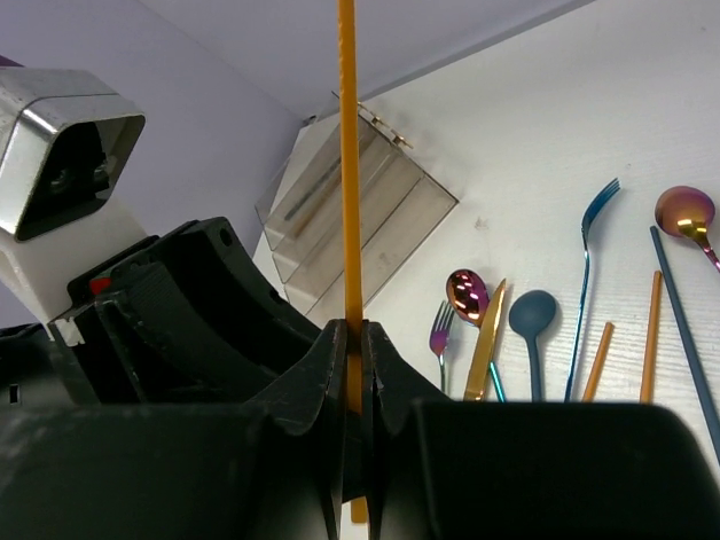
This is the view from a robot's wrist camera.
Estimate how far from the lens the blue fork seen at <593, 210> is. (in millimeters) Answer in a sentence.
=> Along the camera's viewing axis, the blue fork seen at <593, 210> is 369 mm out.
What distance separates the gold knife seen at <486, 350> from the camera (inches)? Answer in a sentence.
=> Relative to the camera, the gold knife seen at <486, 350> sits at a depth of 15.5 in.
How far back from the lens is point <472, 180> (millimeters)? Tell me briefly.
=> In camera coordinates, point <472, 180> has a depth of 496 mm.
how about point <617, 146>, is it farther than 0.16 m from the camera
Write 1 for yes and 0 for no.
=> 1
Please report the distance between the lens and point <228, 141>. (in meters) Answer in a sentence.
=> In this image, the depth of point <228, 141> is roughly 0.823 m.
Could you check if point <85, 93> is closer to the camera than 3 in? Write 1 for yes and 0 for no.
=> 0
